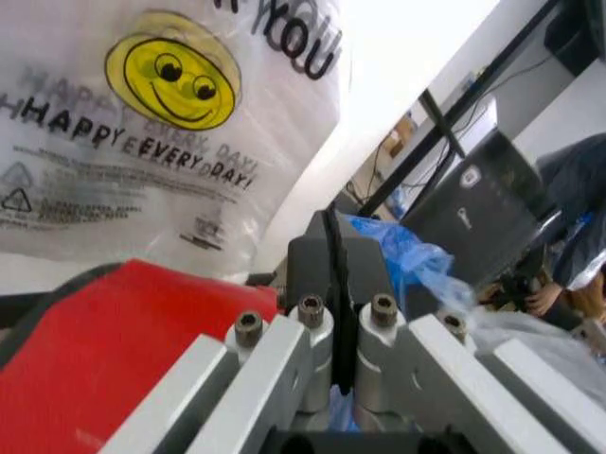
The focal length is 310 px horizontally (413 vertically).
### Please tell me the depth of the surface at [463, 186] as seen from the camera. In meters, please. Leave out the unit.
0.721

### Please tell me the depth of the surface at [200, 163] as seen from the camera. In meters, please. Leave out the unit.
0.340

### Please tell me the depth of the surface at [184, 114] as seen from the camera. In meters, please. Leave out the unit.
0.299

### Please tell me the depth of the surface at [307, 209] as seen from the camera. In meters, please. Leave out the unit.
0.709

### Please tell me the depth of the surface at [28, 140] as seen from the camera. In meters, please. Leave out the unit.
0.236

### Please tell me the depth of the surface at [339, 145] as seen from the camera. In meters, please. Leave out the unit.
0.596

